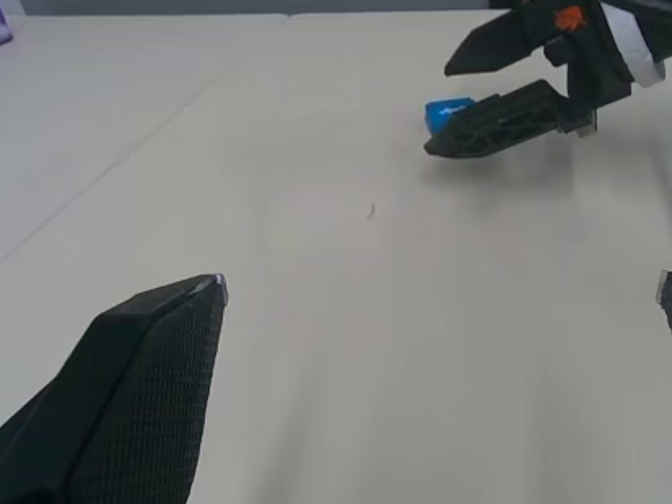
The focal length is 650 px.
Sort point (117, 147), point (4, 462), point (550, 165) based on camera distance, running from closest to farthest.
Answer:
point (4, 462)
point (550, 165)
point (117, 147)

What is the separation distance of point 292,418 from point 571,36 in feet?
0.650

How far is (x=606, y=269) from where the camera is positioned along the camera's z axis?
0.263 m

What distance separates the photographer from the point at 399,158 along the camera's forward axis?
1.169 ft

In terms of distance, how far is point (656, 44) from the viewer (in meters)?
0.258

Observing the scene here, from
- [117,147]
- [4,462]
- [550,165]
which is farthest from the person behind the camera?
[117,147]

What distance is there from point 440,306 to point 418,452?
0.227ft

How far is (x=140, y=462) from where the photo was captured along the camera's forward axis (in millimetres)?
73

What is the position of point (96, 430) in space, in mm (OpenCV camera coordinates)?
(-23, 17, 65)

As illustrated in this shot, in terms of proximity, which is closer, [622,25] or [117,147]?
[622,25]

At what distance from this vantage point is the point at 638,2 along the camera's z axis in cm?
23.1

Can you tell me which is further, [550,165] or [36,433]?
[550,165]

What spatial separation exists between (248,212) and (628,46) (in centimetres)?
19.8

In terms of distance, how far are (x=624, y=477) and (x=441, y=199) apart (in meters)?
0.164

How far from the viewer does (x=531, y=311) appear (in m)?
0.249

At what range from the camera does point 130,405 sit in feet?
0.233

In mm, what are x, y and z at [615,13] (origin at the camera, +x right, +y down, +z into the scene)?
(116, -100, 253)

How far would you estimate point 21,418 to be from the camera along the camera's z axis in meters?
0.067

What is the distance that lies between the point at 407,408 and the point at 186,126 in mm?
286

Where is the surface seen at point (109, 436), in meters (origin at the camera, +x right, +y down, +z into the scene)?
(-0.023, 0.019, 0.067)

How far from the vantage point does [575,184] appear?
31.2 cm

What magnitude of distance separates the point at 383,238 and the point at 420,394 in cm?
9.6
